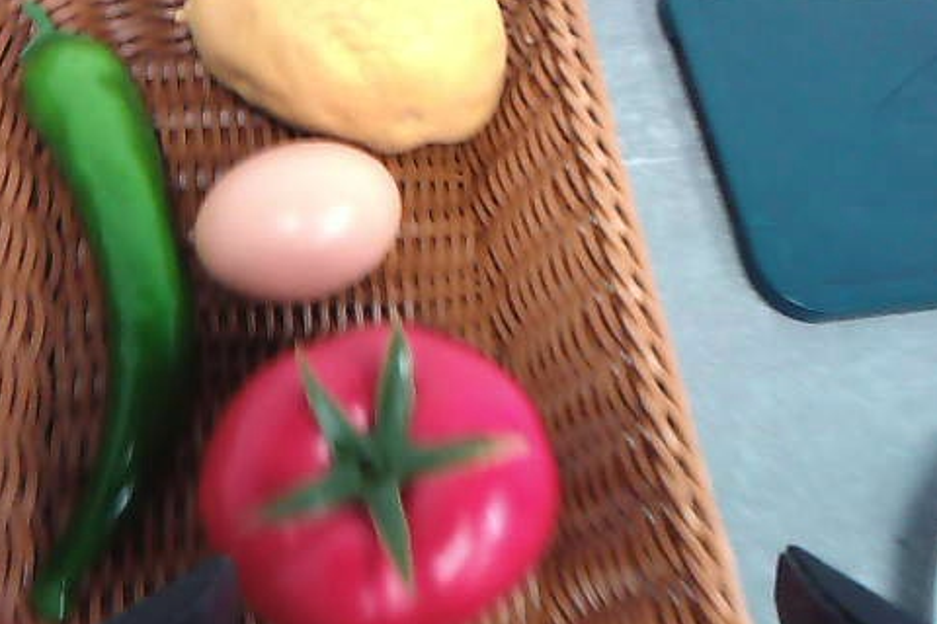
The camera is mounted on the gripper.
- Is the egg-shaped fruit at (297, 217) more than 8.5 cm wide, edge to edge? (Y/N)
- N.
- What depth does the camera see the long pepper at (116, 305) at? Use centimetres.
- Around 24.1 cm.
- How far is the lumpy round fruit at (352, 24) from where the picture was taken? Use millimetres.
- Around 253 mm.
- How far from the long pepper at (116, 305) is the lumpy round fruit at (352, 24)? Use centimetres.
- Around 10.3 cm.
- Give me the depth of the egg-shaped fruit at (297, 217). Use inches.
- Around 9.8 in.
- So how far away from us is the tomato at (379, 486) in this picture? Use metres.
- Around 0.192 m.
